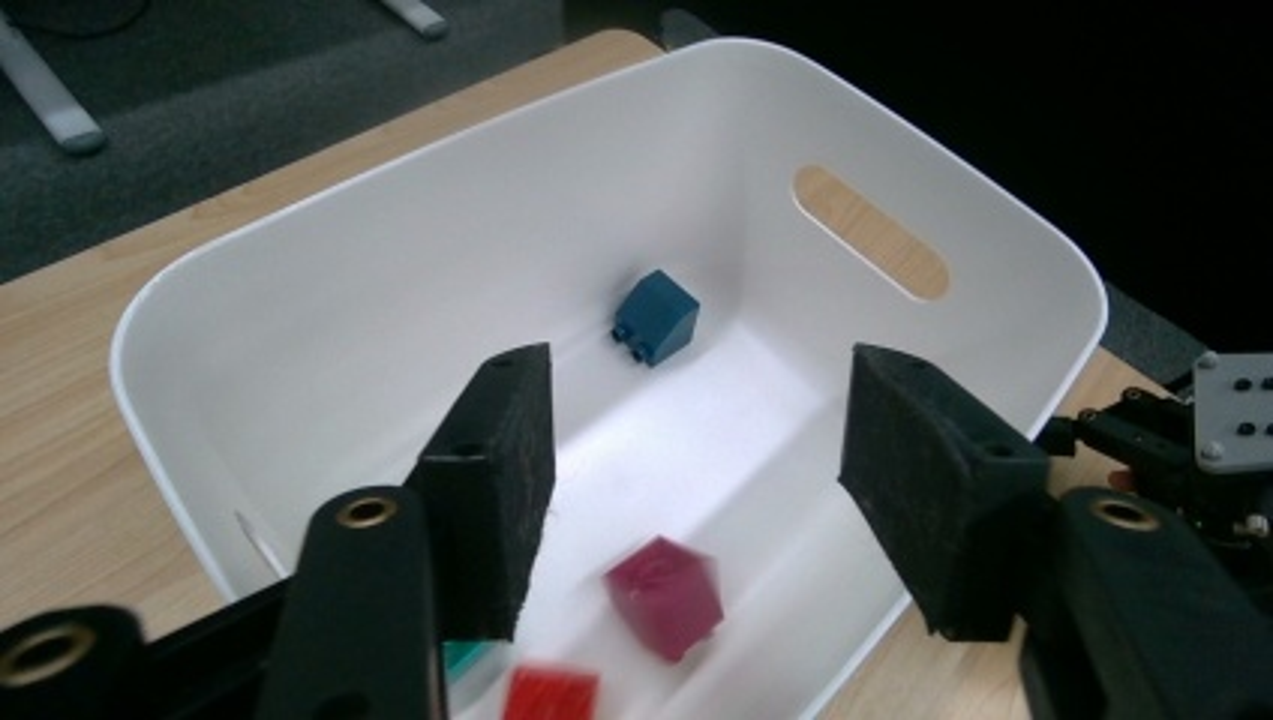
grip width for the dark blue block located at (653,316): 4.0 centimetres
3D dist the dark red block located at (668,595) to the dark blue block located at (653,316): 13.6 centimetres
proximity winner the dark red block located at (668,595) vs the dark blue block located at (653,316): the dark red block
